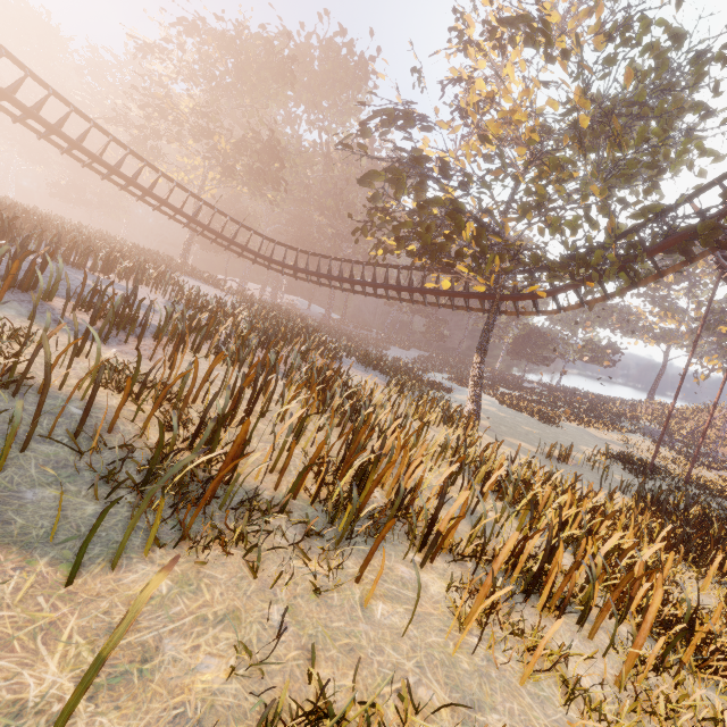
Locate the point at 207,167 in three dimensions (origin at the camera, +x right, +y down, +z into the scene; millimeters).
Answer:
(-16932, -21242, 39406)

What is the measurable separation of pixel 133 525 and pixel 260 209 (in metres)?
76.8

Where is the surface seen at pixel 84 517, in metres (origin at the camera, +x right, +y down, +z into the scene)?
(-2.41, 1.33, 3.14)

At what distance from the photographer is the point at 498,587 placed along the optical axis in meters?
4.71

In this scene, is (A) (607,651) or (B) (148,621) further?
(A) (607,651)

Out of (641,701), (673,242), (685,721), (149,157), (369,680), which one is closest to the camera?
(369,680)

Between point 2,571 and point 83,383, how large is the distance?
3.24 metres

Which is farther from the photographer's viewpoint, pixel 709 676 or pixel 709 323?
pixel 709 323

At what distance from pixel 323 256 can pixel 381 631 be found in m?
24.2

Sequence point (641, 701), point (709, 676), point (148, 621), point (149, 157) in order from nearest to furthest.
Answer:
point (148, 621)
point (641, 701)
point (709, 676)
point (149, 157)

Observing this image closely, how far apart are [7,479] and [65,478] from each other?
16.2 inches

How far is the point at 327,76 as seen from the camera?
168 feet

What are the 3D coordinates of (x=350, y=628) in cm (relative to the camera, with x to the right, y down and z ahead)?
(-12, 243, 333)

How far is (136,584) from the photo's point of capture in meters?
2.78

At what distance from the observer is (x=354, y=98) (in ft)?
191

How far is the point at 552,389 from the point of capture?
57.8 metres

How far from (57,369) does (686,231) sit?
18.4 m

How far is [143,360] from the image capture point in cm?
741

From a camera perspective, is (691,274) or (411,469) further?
(691,274)

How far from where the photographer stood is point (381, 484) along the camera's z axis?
692 centimetres

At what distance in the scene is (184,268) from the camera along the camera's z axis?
36.8 meters

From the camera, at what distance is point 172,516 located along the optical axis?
3.65 m

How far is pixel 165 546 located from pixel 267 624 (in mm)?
1134
